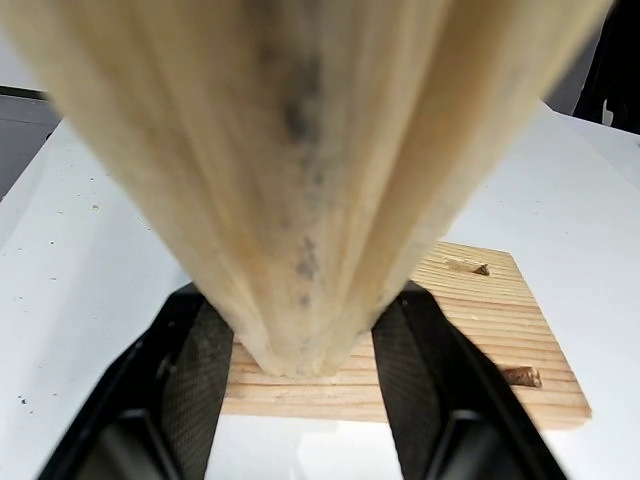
> In this picture, how far from the camera is the spot at (x=366, y=305)?
[A] 6.9 cm
[B] 3.7 cm
[A]
> In this picture, how far from the camera is the spot at (x=415, y=307)?
[A] 20.7 cm
[B] 6.8 cm
[C] 11.8 cm
[B]
> In this picture, how far from the camera is the spot at (x=305, y=331)?
[A] 32.1 cm
[B] 15.3 cm
[C] 7.3 cm
[D] 3.5 cm
[C]
> In this picture, how far from the camera is the spot at (x=385, y=101)?
[A] 3.8 cm
[B] 5.6 cm
[A]
> In this picture, how far from the camera is the spot at (x=116, y=291)?
[A] 18.5 cm
[B] 32.8 cm
[A]
> In this picture, how far from the camera is the spot at (x=349, y=142)?
[A] 4.1 cm
[B] 6.6 cm
[C] 2.5 cm
[D] 1.6 cm
[A]
> From the camera, how far is the spot at (x=100, y=300)?
[A] 18.0 cm
[B] 11.4 cm
[A]
